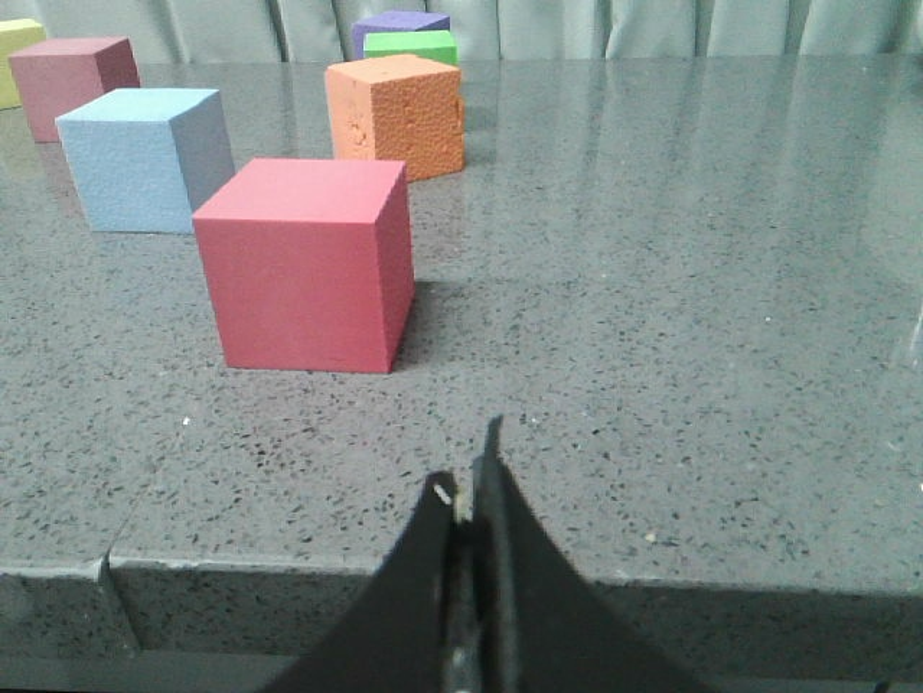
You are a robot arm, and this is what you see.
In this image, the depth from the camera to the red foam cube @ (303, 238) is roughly 23 centimetres.
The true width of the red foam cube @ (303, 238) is 8 centimetres.
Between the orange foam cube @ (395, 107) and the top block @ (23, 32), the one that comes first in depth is the orange foam cube.
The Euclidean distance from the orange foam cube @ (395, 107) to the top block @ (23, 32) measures 39 centimetres.
